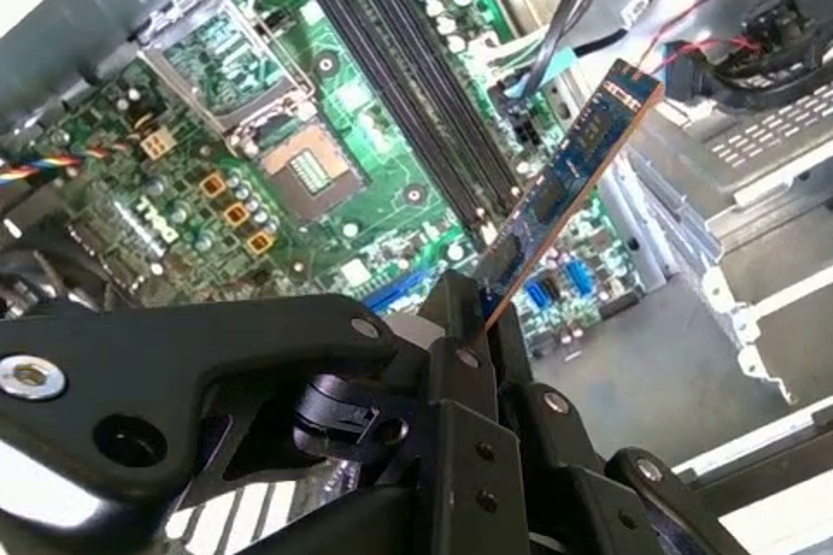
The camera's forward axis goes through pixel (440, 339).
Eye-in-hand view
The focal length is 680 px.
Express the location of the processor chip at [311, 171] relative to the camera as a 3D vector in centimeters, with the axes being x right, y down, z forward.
(-6.6, -8.7, 34.7)
